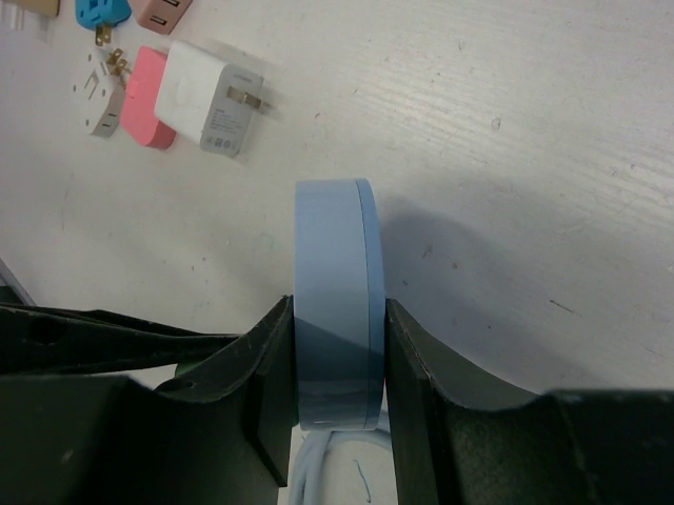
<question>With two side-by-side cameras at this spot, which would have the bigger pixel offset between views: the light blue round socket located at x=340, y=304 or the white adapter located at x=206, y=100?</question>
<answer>The light blue round socket</answer>
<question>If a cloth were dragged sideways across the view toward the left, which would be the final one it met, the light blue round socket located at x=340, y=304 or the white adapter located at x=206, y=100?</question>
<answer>The white adapter</answer>
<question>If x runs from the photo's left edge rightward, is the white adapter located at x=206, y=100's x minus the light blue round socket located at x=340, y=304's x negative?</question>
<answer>Yes</answer>
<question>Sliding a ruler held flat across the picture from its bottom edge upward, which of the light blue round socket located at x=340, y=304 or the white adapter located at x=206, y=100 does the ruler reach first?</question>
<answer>The light blue round socket</answer>
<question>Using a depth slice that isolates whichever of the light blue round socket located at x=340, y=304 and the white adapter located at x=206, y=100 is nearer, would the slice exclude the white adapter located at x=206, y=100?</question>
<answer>Yes</answer>
